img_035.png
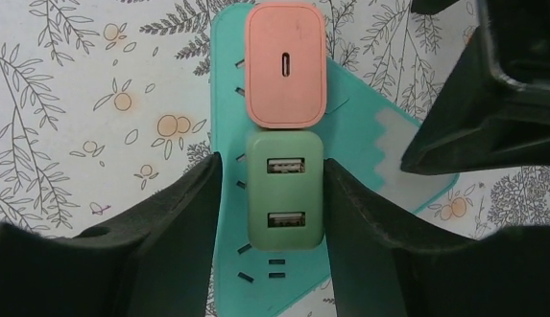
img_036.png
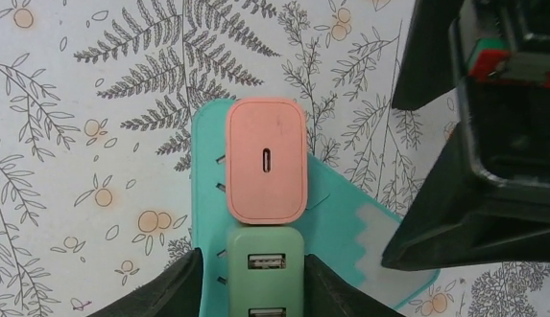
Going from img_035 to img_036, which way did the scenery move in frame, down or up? down
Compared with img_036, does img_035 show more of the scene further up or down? down
